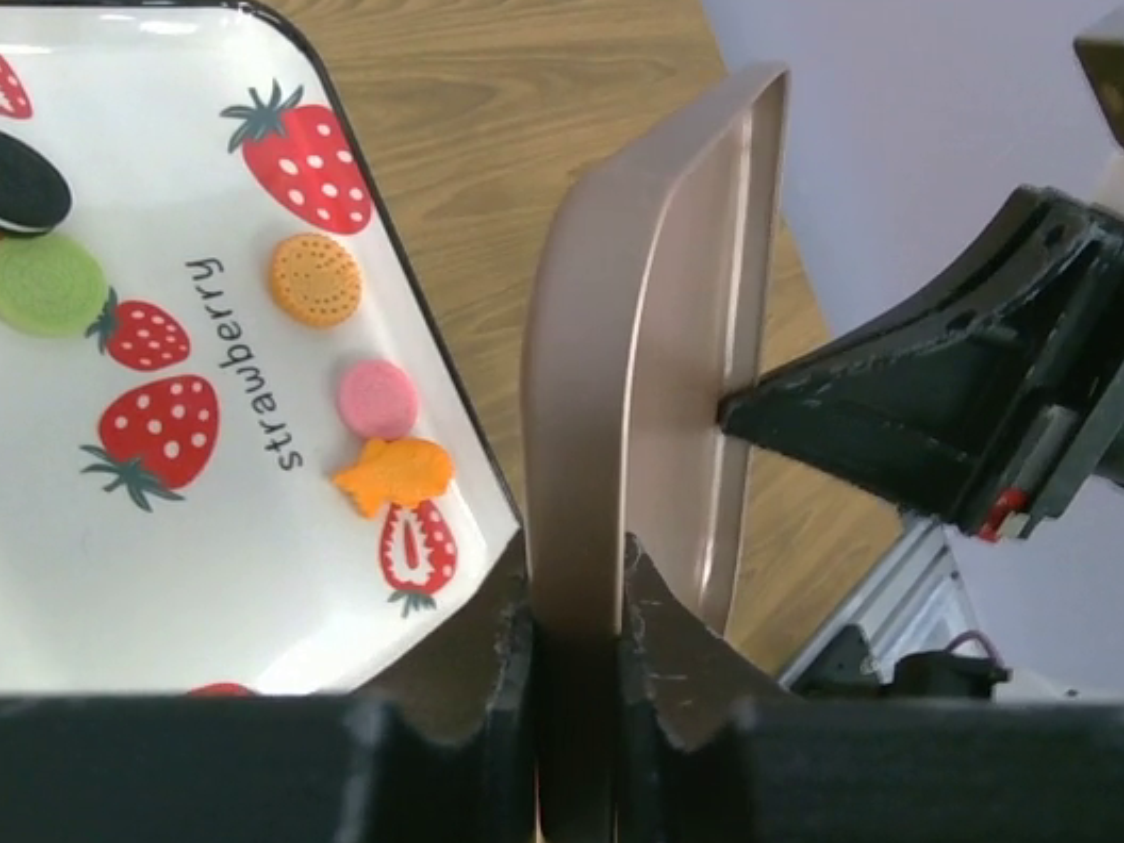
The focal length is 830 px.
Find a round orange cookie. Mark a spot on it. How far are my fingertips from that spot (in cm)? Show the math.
Where the fingertips would meet: pixel (576, 550), depth ≈ 14.9 cm
Round orange cookie: pixel (316, 275), depth ≈ 41.7 cm
Ahead = object depth - fingertip depth = 41.7 - 14.9 = 26.8 cm
Right of the fingertips ≈ -13.4 cm
Down from the fingertips ≈ -10.6 cm
Straight-line distance = √(ahead² + right² + down²) = √(26.8² + (-13.4)² + (-10.6)²) = 31.8 cm
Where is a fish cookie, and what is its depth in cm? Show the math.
Position in the image: (405, 471)
Opposite edges: (337, 485), (452, 460)
Span in the image = √((452 - 337)² + (485 - 460)²) = 118 px
Real span ≈ 6.1 cm
Depth = focal length · real span / span in the image = 830 · 6.1 / 118 = 42.9 cm
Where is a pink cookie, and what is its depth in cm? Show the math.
Position in the image: (377, 397)
Opposite edges: (339, 400), (416, 400)
Span in the image = 416 - 339 = 77 px
Real span ≈ 4.1 cm
Depth = focal length · real span / span in the image = 830 · 4.1 / 77 = 44.2 cm
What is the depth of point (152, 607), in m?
0.35
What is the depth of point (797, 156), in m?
0.79
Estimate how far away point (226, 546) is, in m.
0.37
